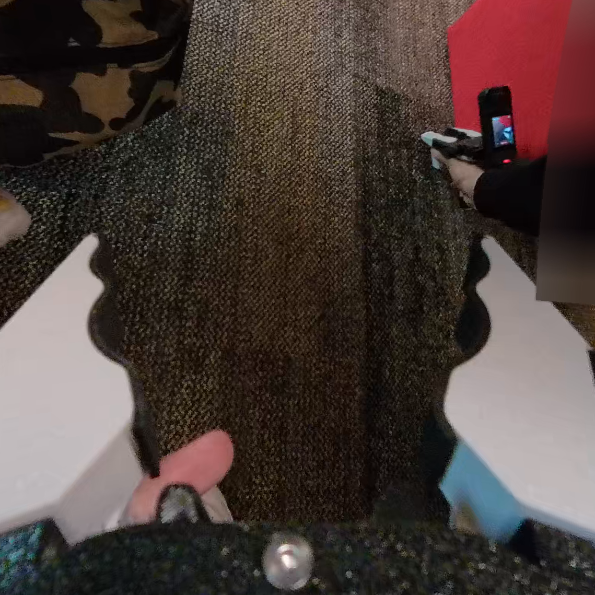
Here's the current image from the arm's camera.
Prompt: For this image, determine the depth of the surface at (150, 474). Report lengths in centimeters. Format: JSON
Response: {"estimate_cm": 7.9}

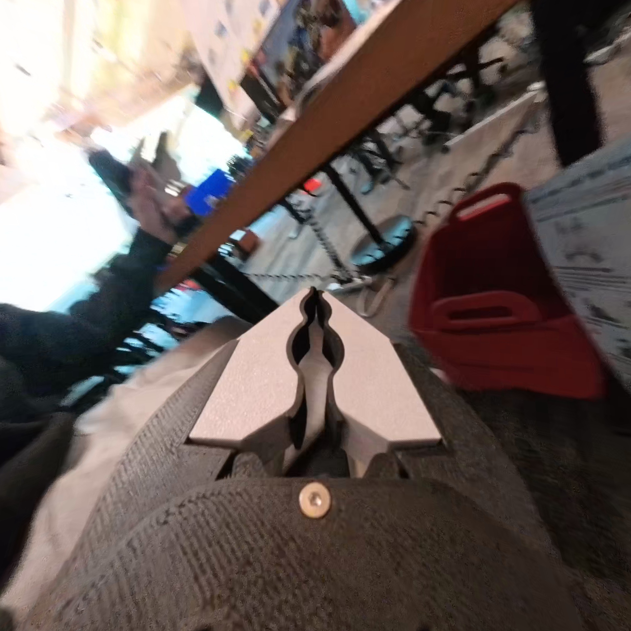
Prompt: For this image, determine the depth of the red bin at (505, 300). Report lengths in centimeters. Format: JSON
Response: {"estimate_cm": 46.4}

